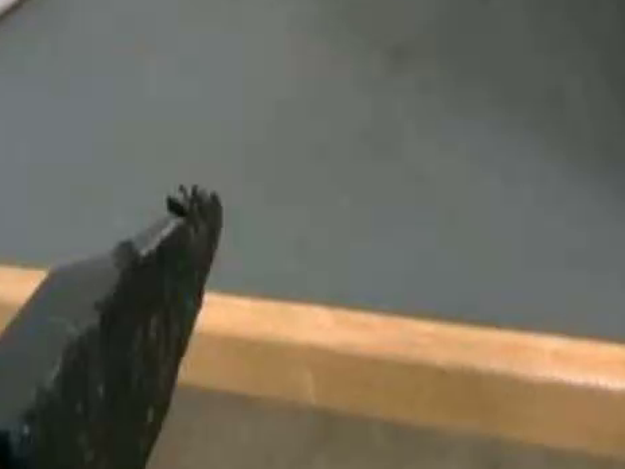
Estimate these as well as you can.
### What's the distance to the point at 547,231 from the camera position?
Estimated at 21.0cm.

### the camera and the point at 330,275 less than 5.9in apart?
No.

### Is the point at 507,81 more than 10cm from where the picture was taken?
Yes.

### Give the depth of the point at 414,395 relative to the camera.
That's 19.8cm.

